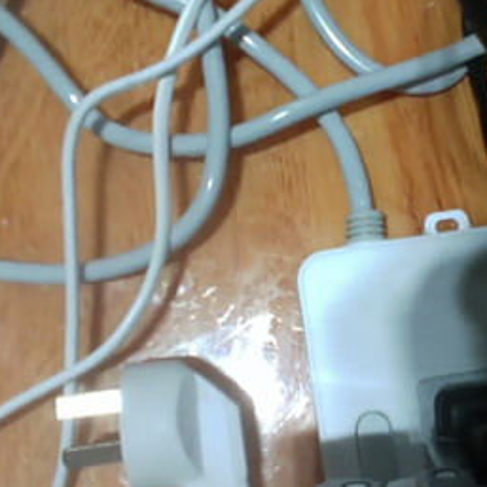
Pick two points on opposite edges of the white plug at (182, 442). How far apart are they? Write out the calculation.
Real size ≈ 5.2 cm
Edges: (85, 394), (246, 474)
Apparent size = √((246 − 85)² + (474 − 394)²) = 180 px
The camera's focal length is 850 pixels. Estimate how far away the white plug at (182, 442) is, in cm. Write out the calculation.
Depth = focal length × real size ÷ apparent size = 850 × 5.2 ÷ 180 = 24.6 cm
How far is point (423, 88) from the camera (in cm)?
27.3
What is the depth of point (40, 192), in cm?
27.2
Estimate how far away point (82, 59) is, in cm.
27.7
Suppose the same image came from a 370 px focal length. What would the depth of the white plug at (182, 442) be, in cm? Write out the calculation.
Depth = focal length × real size ÷ apparent size = 370 × 5.2 ÷ 180 = 10.7 cm
